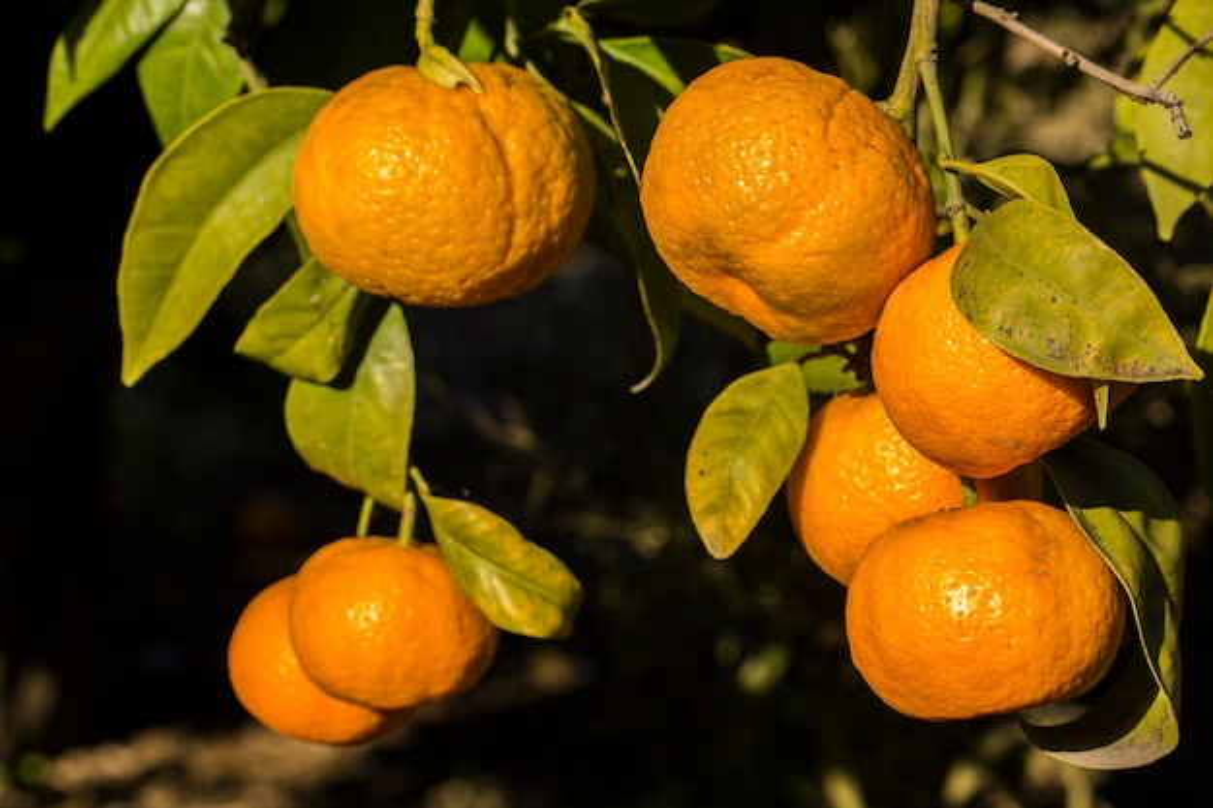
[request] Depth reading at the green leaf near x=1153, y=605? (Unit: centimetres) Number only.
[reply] 53.0
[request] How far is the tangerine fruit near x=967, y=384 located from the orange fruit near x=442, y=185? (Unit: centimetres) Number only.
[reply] 13.5
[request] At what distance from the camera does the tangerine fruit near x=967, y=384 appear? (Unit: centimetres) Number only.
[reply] 50.0
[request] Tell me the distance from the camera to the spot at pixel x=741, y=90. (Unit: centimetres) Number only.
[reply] 51.7
